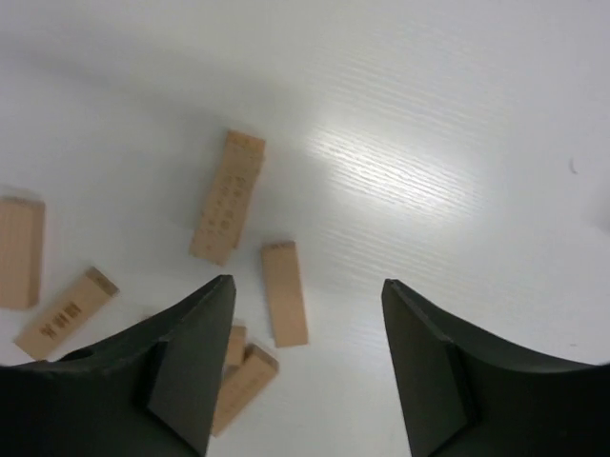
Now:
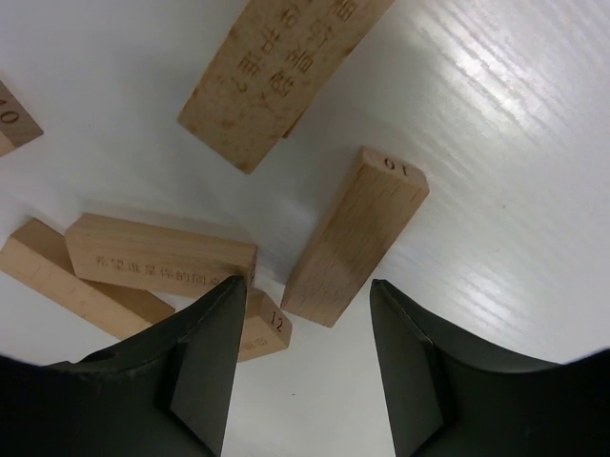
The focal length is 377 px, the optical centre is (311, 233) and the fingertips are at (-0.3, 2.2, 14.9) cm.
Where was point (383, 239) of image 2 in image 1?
[300, 281]
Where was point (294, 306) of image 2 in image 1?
[276, 341]
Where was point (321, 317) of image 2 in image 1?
[298, 339]
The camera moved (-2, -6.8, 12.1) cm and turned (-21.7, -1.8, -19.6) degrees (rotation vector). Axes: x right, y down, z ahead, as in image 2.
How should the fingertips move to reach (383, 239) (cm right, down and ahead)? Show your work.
Same point in image 1: (300, 281)
Lens distortion: small
Without the rotation = (300, 281) rotated by (21.7, 1.8, 19.6) degrees = (321, 134)
Parallax in y = 134 - 239 = -105 px
Pixels from centre = 134 - 233 = -99 px
Depth = (focal length * move down - pixels from centre * move ahead) / parallax = (377 * (-6.8) - (-99) * 12.1) / (-105) = (-2563.6 - (-1197.9)) / (-105) = -1365.7 / (-105) = 13.0 cm
Right of the camera = (x - centre x) * depth / focal length = (383 - 311) * 13.0 / 377 = 2.5 cm
Down from the camera = (y - centre y) * depth / focal length = (239 - 233) * 13.0 / 377 = 0.2 cm
From the fingertips = (right, down, depth) - fingertips = (2.5, 0.2, 13.0) - (-0.3, 2.2, 14.9) = (2.8, -2.0, -1.9) cm
Between the fingers? no
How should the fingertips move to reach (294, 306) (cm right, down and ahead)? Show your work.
Same point in image 1: (276, 341)
Lens distortion: small
Without the rotation = (276, 341) rotated by (21.7, 1.8, 19.6) degrees = (280, 183)
Parallax in y = 183 - 306 = -123 px
Pixels from centre = 183 - 233 = -50 px
Depth = (focal length * move down - pixels from centre * move ahead) / parallax = (377 * (-6.8) - (-50) * 12.1) / (-123) = (-2563.6 - (-605)) / (-123) = -1958.6 / (-123) = 15.9 cm
Right of the camera = (x - centre x) * depth / focal length = (294 - 311) * 15.9 / 377 = -0.7 cm
Down from the camera = (y - centre y) * depth / focal length = (306 - 233) * 15.9 / 377 = 3.1 cm
From the fingertips = (right, down, depth) - fingertips = (-0.7, 3.1, 15.9) - (-0.3, 2.2, 14.9) = (-0.4, 0.9, 1.0) cm
Between the fingers? maybe
